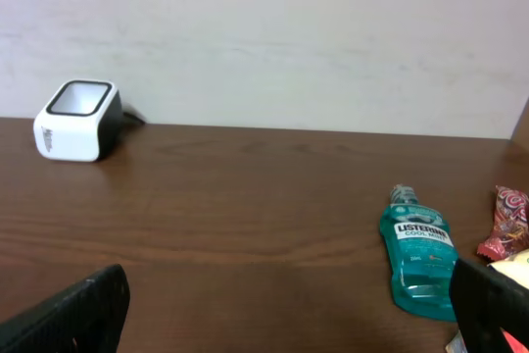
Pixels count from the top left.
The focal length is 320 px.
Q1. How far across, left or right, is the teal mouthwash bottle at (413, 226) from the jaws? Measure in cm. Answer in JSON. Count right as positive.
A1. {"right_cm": 13.8}

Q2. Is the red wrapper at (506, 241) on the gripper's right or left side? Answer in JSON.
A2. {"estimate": "right"}

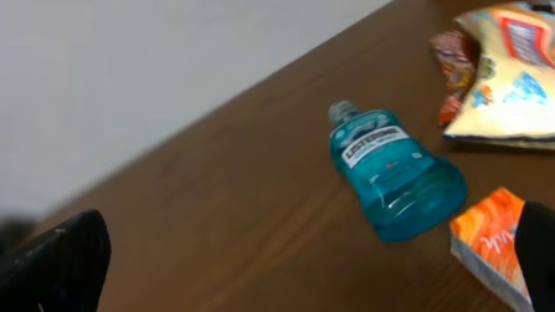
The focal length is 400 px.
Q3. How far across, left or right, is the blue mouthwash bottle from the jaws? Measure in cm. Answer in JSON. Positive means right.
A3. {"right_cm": 7.7}

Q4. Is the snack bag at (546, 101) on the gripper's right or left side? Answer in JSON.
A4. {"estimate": "right"}

